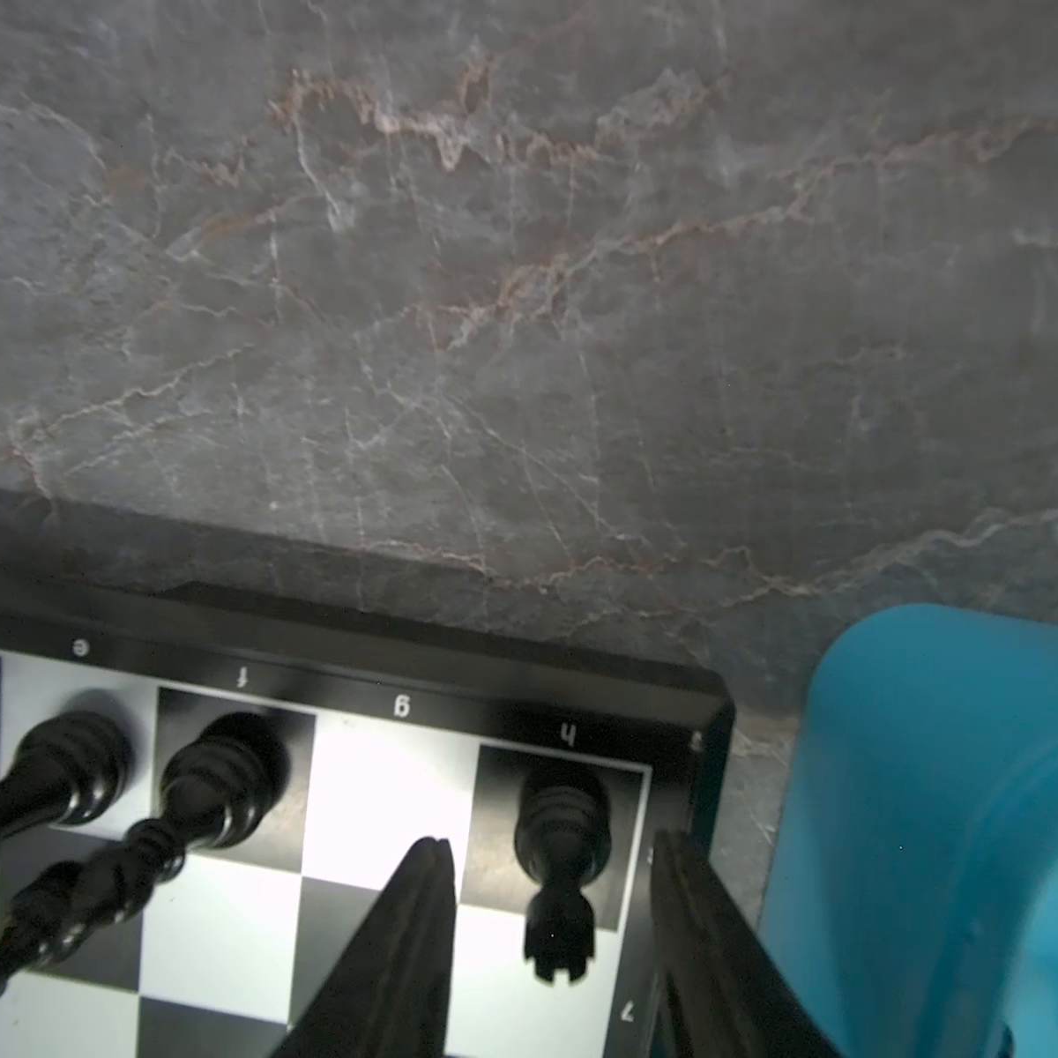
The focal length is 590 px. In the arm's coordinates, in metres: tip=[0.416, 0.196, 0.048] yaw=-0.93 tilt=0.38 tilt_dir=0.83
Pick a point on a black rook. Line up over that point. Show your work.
Black rook: at (562, 805)
Going straight down, the gripper lands at: (540, 864)
Offset right in the picture ≈ 0.003 m
Offset up in the picture ≈ 0.002 m
Picture right, in the arm's axes = (cos(yaw), sin(yaw)) = (cos(-0.93), sin(-0.93)) = (0.598, -0.802)
Picture up, in the arm's axes = (-sin(yaw), cos(yaw)) = (0.802, 0.598)
Move = offset right × picture right + offset up × picture up = 0.003 × (0.598, -0.802) + 0.002 × (0.802, 0.598) = (0.003, -0.001) m
Goal = tip + move = (0.416, 0.196) + (0.003, -0.001) = (0.419, 0.195) m
Length of the move = √(0.003² + (-0.001)²) = 0.003 m
Lined up before moving (within 0.02 m)? 0.003 < 0.02, so yes
